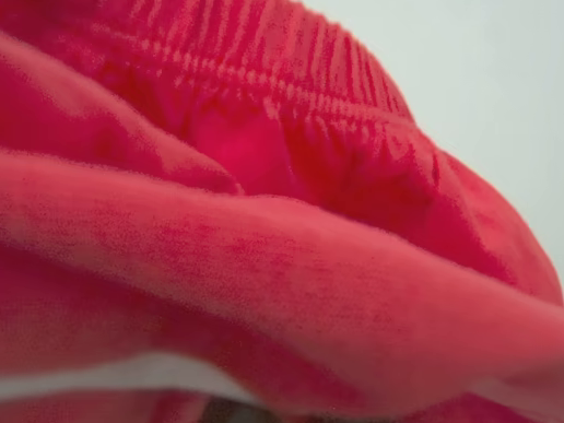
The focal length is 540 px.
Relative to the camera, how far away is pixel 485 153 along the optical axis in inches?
19.83

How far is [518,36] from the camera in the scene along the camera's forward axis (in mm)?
455

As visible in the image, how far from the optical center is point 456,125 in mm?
507

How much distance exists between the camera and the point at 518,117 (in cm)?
47.9

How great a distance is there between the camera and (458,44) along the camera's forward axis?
0.479 metres

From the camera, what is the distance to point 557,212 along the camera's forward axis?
0.495 metres

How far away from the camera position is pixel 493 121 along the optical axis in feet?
1.609
